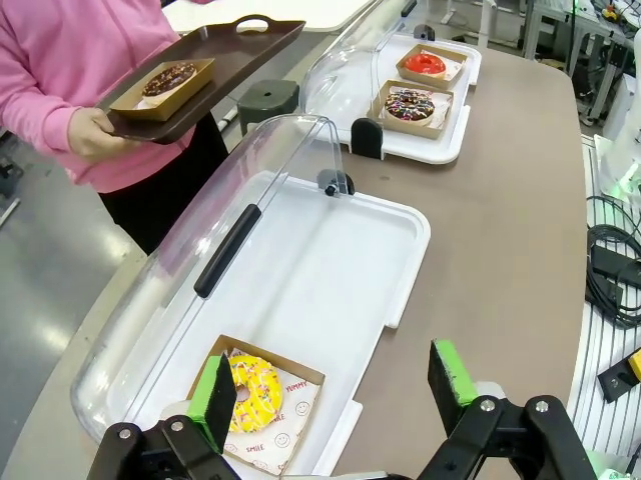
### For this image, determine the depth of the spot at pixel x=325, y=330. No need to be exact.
approximately 449 millimetres

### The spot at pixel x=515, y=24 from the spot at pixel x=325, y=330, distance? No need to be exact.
approximately 3471 millimetres

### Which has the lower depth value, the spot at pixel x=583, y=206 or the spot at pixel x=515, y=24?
the spot at pixel x=583, y=206

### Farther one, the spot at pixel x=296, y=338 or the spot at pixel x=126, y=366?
the spot at pixel x=296, y=338

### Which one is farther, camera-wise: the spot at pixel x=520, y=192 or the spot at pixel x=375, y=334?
the spot at pixel x=520, y=192

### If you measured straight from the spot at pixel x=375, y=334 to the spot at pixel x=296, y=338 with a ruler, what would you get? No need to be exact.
approximately 98 millimetres

